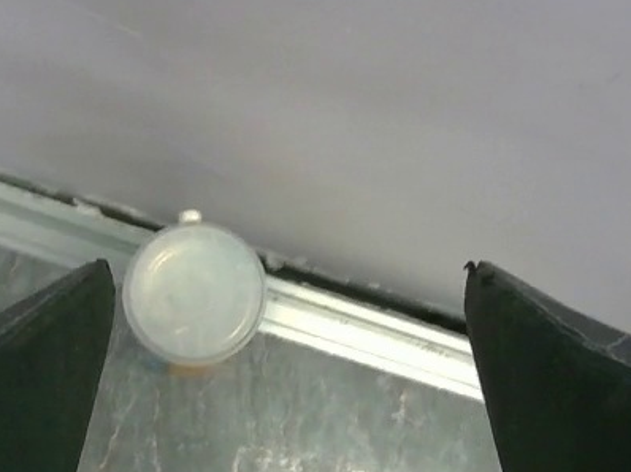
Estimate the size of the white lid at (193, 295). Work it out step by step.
True span ≈ 6.5 cm
Edge pixels: (144, 345), (245, 244)
Span in the image = √((245 - 144)² + (345 - 244)²) = 143 px
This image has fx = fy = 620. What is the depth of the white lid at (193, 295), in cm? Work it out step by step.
Distance = focal length · true span / span in the image = 620 · 6.5 / 143 = 28.2 cm
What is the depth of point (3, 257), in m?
0.410
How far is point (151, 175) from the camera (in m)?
0.393
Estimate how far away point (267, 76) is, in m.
0.244
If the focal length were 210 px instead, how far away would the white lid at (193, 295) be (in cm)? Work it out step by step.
Distance = focal length · true span / span in the image = 210 · 6.5 / 143 = 9.5 cm
